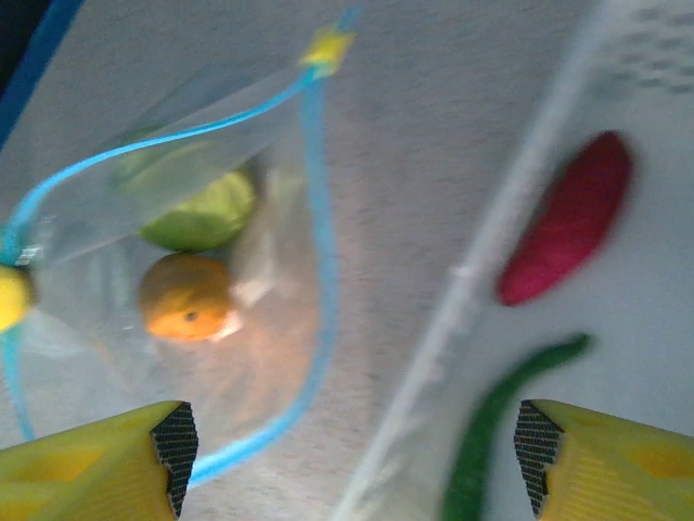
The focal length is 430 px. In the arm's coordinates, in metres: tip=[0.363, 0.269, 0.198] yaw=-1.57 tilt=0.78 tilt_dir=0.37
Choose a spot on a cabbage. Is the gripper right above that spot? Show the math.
Cabbage: at (201, 212)
Where the gripper would land: (456, 393)
Error right in the picture ~ -0.164 m
Error up in the picture ~ 0.124 m
Picture right, in the arm's axes = (cos(yaw), sin(yaw)) = (cos(-1.57), sin(-1.57)) = (0.001, -1.000)
Picture up, in the arm's axes = (-sin(yaw), cos(yaw)) = (1.000, 0.001)
Move = error right * picture right + error up * picture up = -0.164 * (0.001, -1.000) + 0.124 * (1.000, 0.001) = (0.124, 0.164) m
Goal = tip + move = (0.363, 0.269) + (0.124, 0.164) = (0.487, 0.433) m
Length of the move = sqrt(0.124**2 + 0.164**2) = 0.206 m
Lined up (within 0.02 m)? 0.206 >= 0.02, so no
